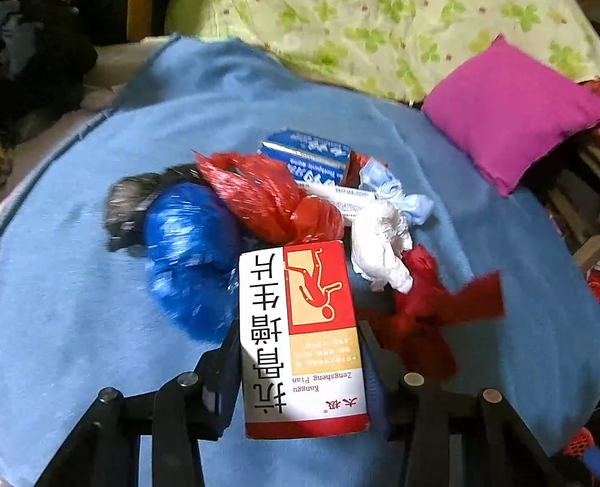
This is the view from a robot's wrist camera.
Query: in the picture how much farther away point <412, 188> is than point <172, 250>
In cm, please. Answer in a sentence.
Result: Relative to point <172, 250>, point <412, 188> is further back by 18.1 centimetres.
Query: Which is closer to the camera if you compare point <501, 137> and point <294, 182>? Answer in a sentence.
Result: Comparing point <501, 137> and point <294, 182>, the smaller distance from the camera belongs to point <294, 182>.
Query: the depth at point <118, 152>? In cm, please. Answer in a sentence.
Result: The distance between the camera and point <118, 152> comes out to 26.8 centimetres.
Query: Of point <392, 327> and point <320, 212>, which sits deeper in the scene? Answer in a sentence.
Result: Between point <320, 212> and point <392, 327>, the one that lies farther from the camera is point <320, 212>.
